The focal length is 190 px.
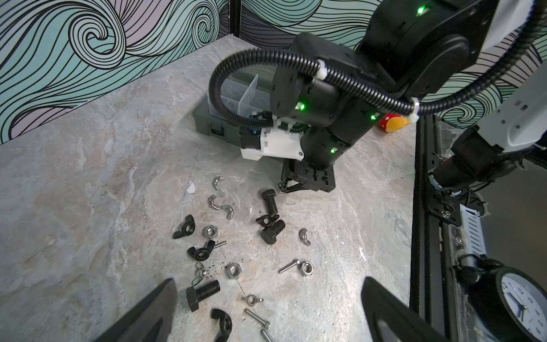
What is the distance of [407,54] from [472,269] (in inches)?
14.54

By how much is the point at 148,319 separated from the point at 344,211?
0.354 metres

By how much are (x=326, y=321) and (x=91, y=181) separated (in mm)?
421

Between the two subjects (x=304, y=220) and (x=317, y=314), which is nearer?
(x=317, y=314)

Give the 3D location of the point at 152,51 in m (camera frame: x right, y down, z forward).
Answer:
(-0.321, -0.312, 0.522)

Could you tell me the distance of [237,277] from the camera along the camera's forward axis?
10.88 inches

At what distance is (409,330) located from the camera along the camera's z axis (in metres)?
0.063

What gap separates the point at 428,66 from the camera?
0.148 m

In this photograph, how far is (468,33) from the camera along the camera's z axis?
14.1 centimetres

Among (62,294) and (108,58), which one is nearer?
(62,294)

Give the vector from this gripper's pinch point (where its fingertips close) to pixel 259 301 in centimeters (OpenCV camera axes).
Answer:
(-1.4, 11.4, 17.1)

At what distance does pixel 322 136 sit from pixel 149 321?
21.3cm

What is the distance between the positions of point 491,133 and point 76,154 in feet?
2.404

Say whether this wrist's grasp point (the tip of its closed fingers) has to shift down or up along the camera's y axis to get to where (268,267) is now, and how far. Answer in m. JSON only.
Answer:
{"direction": "down", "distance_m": 0.082}

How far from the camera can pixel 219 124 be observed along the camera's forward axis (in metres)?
0.393

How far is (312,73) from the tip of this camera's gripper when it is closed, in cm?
14.2

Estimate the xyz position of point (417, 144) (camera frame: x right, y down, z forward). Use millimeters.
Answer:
(412, -77, 537)

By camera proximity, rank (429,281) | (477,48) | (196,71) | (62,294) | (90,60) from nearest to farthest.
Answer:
(477,48) → (62,294) → (429,281) → (90,60) → (196,71)

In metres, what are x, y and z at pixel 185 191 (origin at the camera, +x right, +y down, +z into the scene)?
(-0.150, 0.029, 0.340)

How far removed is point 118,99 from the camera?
434 mm

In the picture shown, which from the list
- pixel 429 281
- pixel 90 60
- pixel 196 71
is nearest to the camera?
pixel 429 281

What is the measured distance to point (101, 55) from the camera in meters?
0.427

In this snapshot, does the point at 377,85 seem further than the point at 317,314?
No

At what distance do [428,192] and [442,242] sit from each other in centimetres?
9.8

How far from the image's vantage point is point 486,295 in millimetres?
296

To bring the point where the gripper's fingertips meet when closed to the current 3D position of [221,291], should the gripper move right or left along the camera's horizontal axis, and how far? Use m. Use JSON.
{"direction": "left", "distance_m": 0.067}

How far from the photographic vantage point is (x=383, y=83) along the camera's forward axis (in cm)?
16.8
